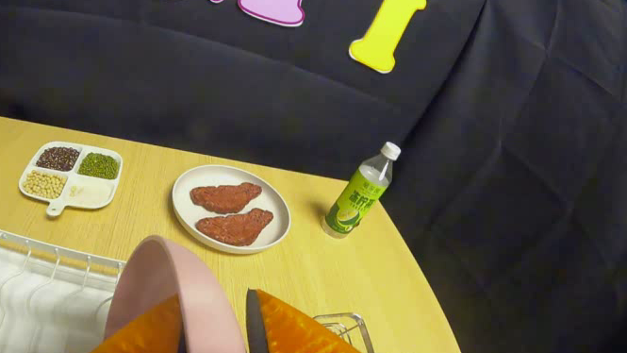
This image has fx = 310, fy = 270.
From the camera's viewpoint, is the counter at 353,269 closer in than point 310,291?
no

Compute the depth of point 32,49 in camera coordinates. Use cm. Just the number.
32.5

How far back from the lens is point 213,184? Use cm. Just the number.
49.5

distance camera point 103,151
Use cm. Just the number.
42.1

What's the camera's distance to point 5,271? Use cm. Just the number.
18.9

